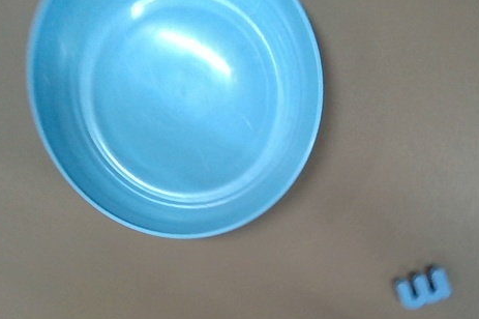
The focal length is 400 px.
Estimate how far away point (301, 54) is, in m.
0.258
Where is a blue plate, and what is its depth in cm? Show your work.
Position in the image: (176, 75)
Endpoints: (31, 102), (321, 102)
Size in the image = 321 - 31 = 290 px
Physical size: about 19.6 cm
Distance from the camera = focal length * physical size / size in the image = 400 * 19.6 / 290 = 27.0 cm
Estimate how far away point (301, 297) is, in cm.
32.0
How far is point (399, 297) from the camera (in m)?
0.314
